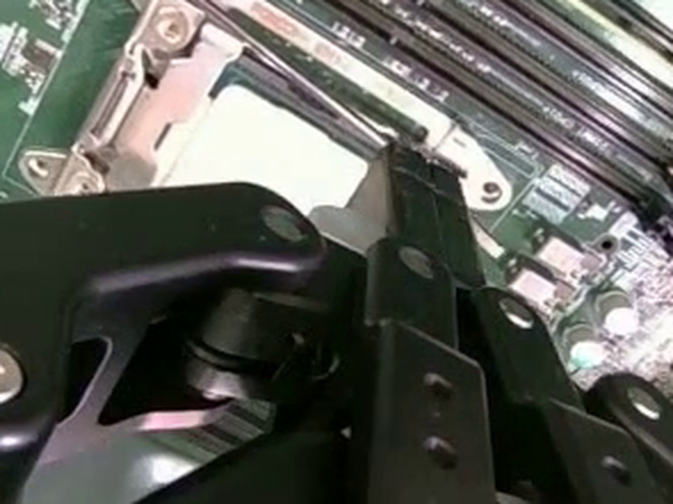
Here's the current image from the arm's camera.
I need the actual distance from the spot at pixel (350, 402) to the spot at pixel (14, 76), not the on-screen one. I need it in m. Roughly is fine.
0.15
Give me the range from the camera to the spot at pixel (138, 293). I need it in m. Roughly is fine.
0.10
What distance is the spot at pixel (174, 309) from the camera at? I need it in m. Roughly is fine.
0.11
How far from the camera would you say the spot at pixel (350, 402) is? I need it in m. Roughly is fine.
0.09
